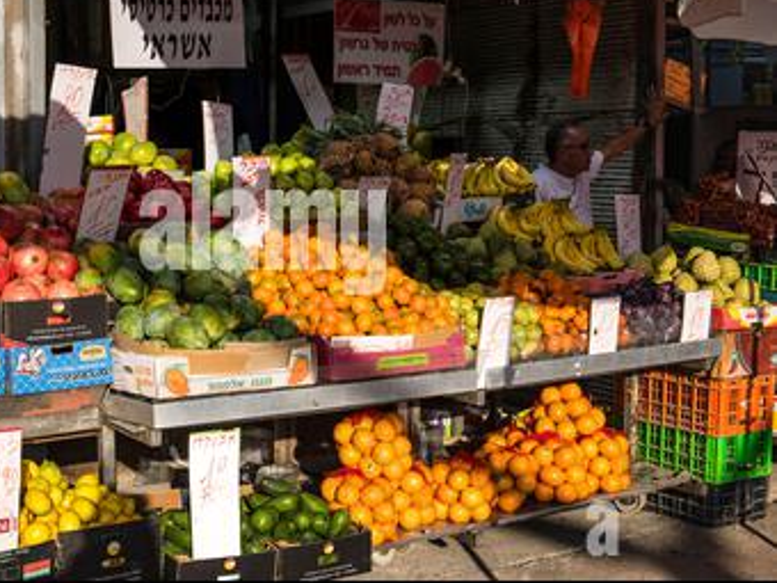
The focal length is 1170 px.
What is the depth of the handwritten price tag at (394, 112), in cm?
757.0
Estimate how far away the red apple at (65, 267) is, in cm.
474.6
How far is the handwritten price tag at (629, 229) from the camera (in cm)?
668.8
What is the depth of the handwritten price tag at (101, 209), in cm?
530.9
